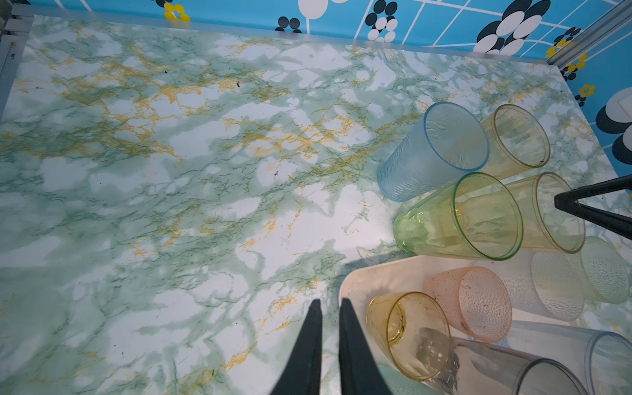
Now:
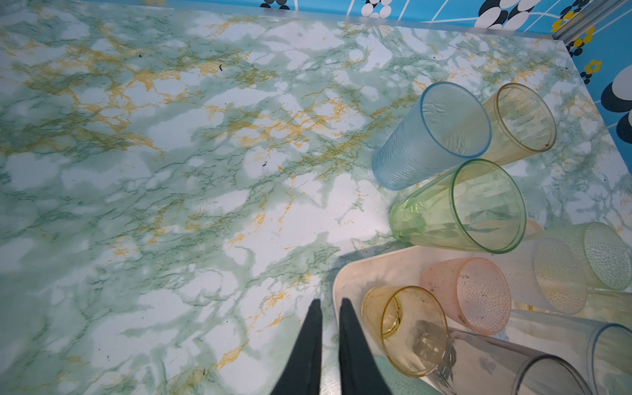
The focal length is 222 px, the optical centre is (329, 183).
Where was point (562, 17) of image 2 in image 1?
[555, 44]
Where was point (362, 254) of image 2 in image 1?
[367, 263]
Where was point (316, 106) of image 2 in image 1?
[325, 121]
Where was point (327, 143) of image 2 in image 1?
[335, 156]
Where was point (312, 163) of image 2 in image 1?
[320, 174]
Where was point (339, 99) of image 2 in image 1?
[346, 115]
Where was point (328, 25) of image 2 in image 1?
[337, 48]
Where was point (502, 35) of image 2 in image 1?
[499, 59]
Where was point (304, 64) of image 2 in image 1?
[315, 82]
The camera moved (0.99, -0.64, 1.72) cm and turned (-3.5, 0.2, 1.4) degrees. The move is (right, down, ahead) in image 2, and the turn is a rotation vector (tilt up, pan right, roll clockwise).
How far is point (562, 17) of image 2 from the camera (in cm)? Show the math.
Match in image 1: (555, 44)
Lens distortion: small, but non-square pixels can throw off triangulation
Depth by eye ≈ 56.9 cm
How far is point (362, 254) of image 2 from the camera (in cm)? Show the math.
Match in image 1: (367, 263)
Lens distortion: small
With the camera's turn undone = (367, 263) rotated by (3.5, -0.2, -1.4) degrees = (367, 247)
Disparity in y = 247 − 254 = -7 px, too small to triangulate
Depth by eye ≈ 30.7 cm
